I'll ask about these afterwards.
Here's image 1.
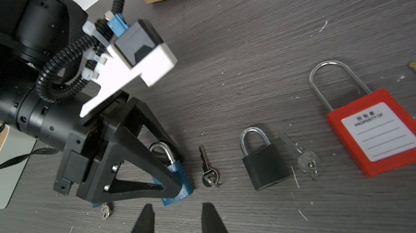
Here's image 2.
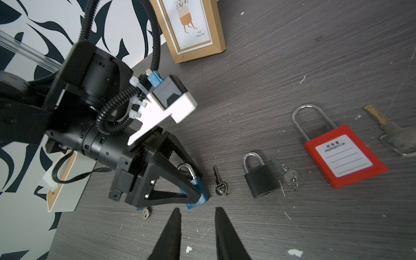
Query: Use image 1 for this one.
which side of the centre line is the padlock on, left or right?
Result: right
